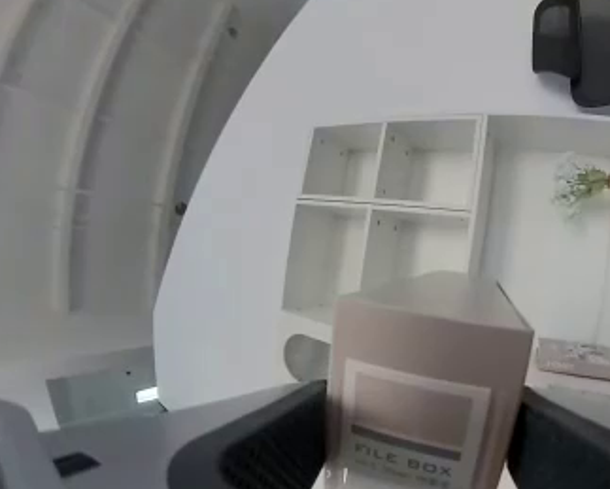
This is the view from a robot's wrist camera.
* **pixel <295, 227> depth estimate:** 1.126 m.
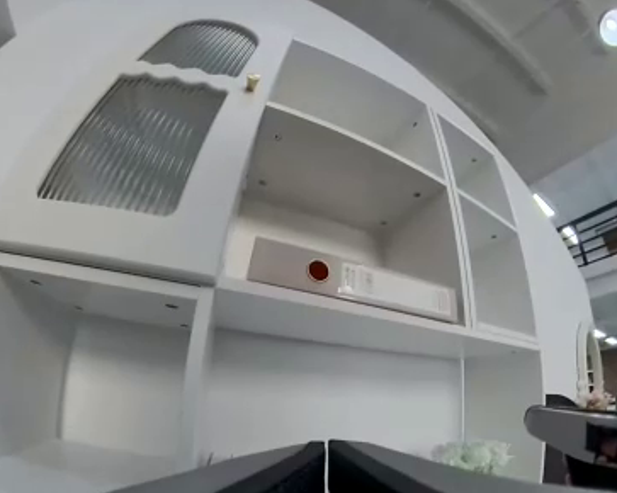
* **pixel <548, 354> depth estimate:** 0.853 m.
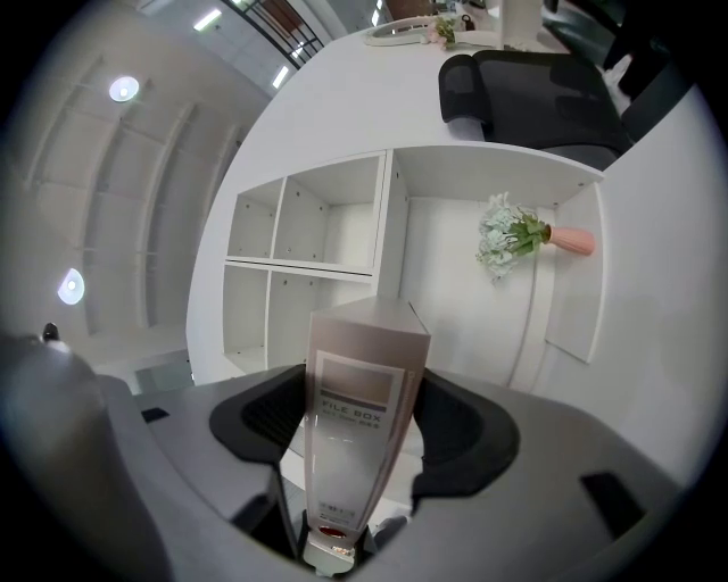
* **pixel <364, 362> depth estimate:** 0.075 m.
